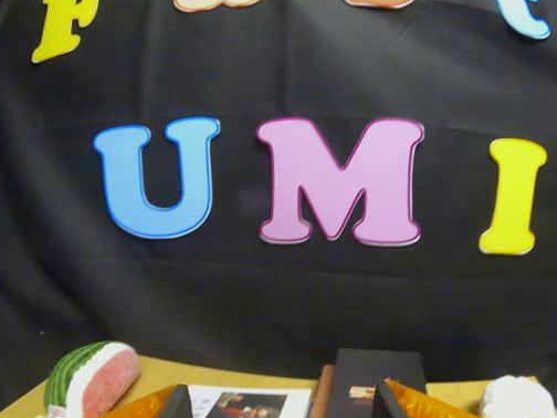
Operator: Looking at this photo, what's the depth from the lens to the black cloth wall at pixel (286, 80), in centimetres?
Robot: ~77 centimeters
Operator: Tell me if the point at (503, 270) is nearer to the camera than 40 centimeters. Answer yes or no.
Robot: no
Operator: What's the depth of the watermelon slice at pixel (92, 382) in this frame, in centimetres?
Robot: ~55 centimeters
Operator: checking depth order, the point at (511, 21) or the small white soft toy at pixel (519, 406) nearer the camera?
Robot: the small white soft toy at pixel (519, 406)
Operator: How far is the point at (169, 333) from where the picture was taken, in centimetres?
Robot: ~89 centimeters
